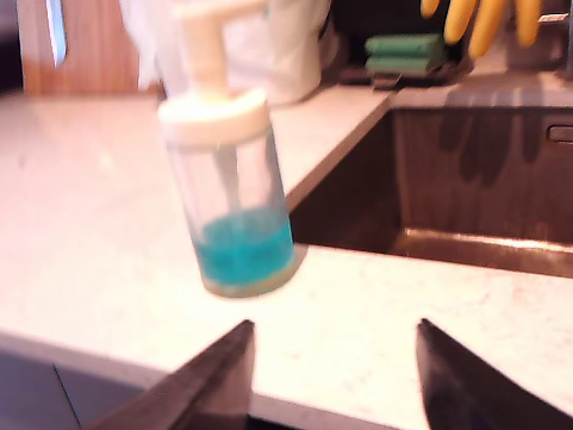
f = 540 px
Find the dispenser and give the pixel. Format: JSON
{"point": [226, 185]}
In this picture, how far from the camera is the spot at [136, 243]? Give it in centimetres. Format: JSON
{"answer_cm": 41.3}
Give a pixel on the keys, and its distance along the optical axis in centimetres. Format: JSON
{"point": null, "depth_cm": null}
I'm trying to figure out if the sink seen at [510, 189] or the spot at [465, 365] is closer to the camera. Which? Format: JSON
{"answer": "spot at [465, 365]"}
The spot at [556, 301] to the spot at [546, 187], how far? Give it in centimetres. Format: JSON
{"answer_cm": 43.6}
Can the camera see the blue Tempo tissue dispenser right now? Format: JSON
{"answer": false}
